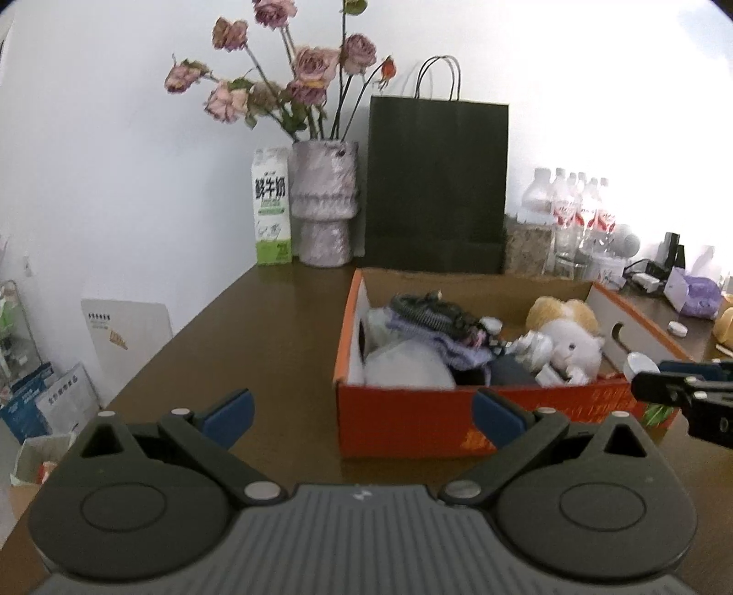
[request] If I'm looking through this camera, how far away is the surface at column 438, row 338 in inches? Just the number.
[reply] 10.6
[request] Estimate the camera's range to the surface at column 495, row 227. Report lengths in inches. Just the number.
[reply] 23.2
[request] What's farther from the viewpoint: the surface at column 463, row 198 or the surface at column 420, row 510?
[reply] surface at column 463, row 198
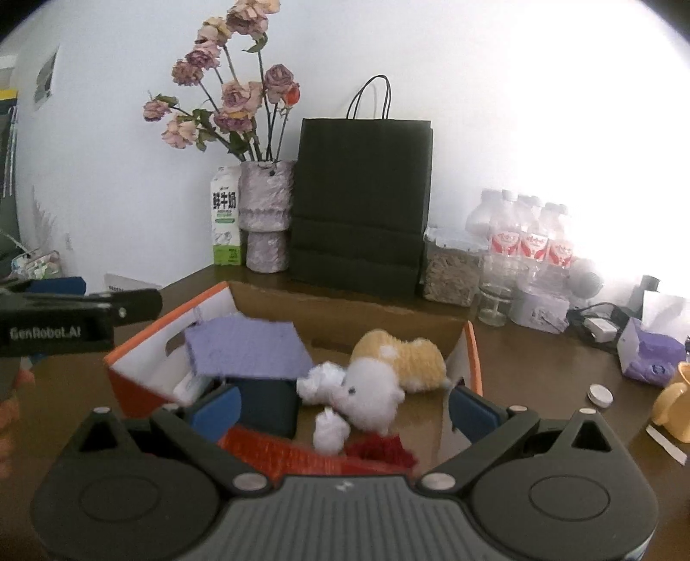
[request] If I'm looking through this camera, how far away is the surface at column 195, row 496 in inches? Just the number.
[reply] 1.9
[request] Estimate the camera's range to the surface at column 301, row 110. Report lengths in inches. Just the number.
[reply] 24.5
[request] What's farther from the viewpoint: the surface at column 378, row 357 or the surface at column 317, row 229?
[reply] surface at column 317, row 229
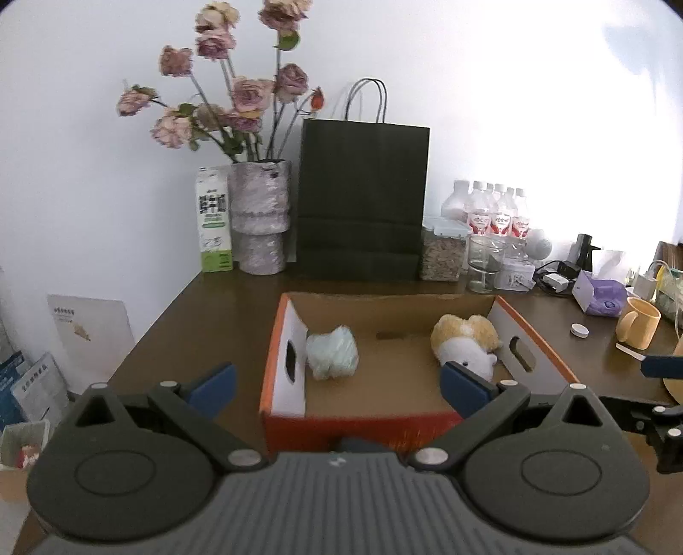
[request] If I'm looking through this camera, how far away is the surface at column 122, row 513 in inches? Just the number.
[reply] 1.4
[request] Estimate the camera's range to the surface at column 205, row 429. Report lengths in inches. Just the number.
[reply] 2.6
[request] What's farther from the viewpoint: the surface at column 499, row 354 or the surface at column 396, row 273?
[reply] surface at column 396, row 273
